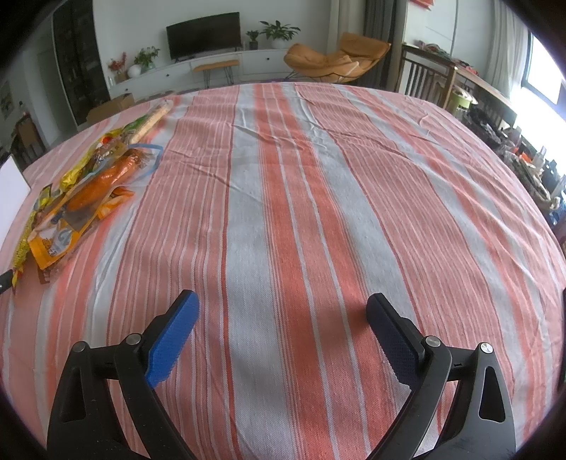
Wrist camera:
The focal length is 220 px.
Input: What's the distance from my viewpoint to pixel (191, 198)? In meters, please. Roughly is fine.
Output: Depth: 0.16m.
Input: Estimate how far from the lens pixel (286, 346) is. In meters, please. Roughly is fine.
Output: It's 0.10m away.
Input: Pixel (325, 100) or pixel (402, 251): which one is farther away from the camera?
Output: Pixel (325, 100) is deeper.
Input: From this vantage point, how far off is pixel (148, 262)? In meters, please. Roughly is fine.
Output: It's about 0.13m away.
